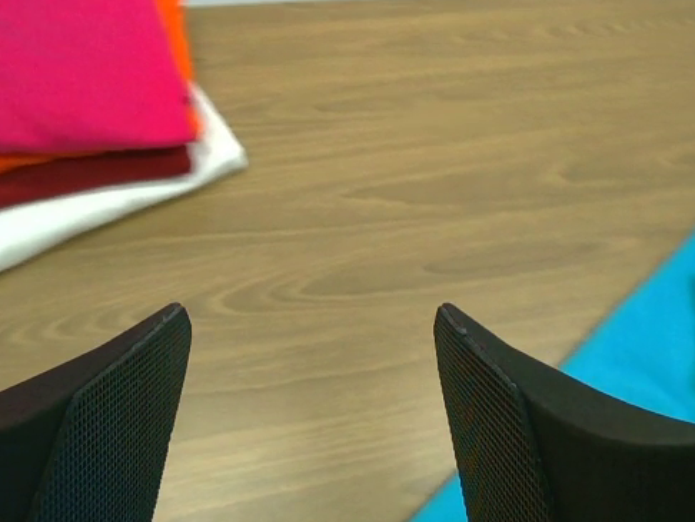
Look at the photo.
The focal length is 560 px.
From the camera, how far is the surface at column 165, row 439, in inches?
5.1 inches.

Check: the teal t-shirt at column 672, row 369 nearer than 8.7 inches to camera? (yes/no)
No.

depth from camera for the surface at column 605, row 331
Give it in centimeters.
41.6 centimeters.

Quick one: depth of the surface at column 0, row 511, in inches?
2.6 inches.

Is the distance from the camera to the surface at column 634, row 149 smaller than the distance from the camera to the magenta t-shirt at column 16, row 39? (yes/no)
No.

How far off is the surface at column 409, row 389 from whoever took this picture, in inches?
15.1 inches.

